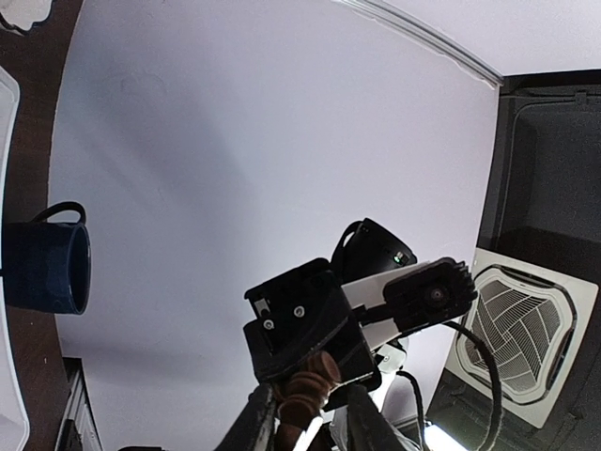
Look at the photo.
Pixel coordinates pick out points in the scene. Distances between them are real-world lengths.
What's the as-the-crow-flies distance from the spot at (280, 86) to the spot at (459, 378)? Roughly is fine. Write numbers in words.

Two hundred fifty-five centimetres.

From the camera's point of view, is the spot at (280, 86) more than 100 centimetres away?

No.

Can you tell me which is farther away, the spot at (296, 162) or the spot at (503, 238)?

The spot at (503, 238).

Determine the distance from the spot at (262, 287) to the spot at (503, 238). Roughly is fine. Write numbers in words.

Two hundred forty-three centimetres.

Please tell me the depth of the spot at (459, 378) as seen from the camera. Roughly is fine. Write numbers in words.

Two hundred nineteen centimetres.

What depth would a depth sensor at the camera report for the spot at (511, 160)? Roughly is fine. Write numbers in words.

One hundred ninety-six centimetres.

